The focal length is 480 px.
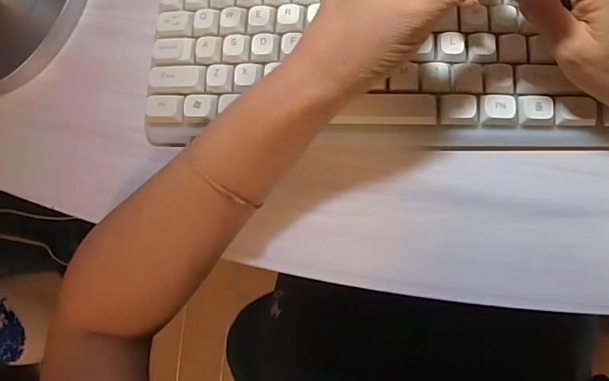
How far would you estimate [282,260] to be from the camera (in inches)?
11.38

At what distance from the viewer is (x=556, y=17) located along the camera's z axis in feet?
0.652

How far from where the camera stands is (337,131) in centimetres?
28.0

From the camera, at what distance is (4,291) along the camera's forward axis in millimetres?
787

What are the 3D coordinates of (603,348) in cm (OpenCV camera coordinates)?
(56.7, 33.4, 77.7)

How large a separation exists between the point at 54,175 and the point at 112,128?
63 mm

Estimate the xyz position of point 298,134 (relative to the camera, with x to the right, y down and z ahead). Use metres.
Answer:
(-0.003, -0.026, 0.221)

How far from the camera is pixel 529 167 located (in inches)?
10.33

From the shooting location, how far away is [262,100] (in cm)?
22.1

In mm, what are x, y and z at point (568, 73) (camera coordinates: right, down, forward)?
(132, -57, 209)

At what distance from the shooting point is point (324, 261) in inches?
11.21

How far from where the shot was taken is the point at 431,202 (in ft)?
0.899

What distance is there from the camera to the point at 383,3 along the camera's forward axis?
0.187 metres
